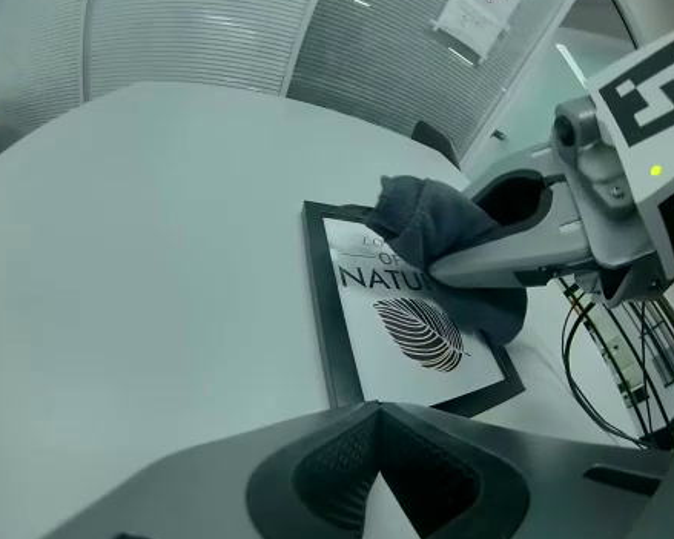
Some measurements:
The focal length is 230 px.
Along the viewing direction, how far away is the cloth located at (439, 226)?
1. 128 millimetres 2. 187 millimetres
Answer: 1
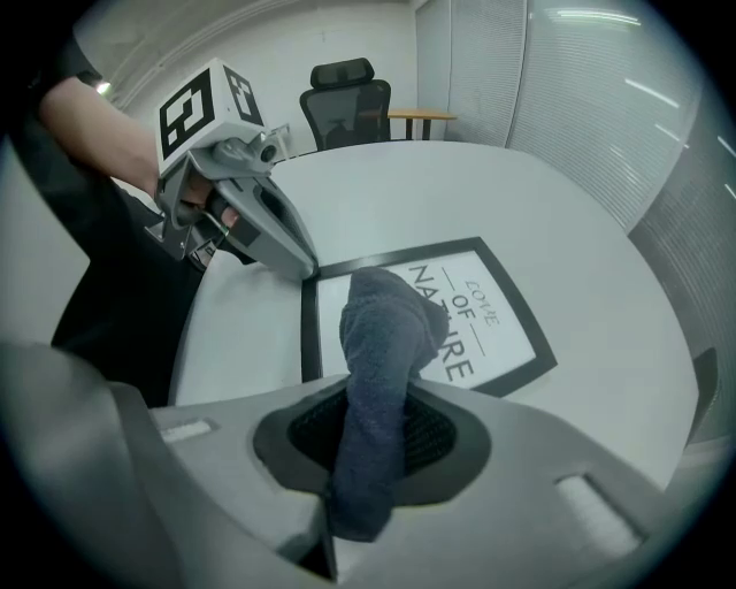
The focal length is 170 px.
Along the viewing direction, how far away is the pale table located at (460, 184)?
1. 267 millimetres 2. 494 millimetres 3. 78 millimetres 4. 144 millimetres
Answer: 1
